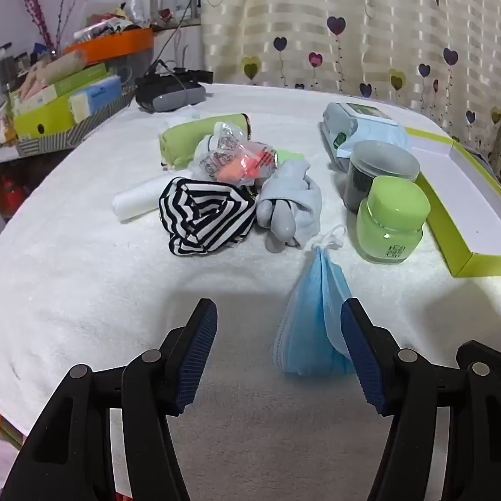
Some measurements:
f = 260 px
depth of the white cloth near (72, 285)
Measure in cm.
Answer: Looking through the camera, the white cloth near (72, 285) is about 17cm away.
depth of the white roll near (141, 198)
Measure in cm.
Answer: Looking through the camera, the white roll near (141, 198) is about 22cm away.
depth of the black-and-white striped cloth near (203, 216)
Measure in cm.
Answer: Looking through the camera, the black-and-white striped cloth near (203, 216) is about 20cm away.
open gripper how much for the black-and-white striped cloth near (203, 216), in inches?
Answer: The width across the black-and-white striped cloth near (203, 216) works out to 2in.
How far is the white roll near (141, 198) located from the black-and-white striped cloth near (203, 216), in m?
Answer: The estimated distance from the black-and-white striped cloth near (203, 216) to the white roll near (141, 198) is 0.07m.
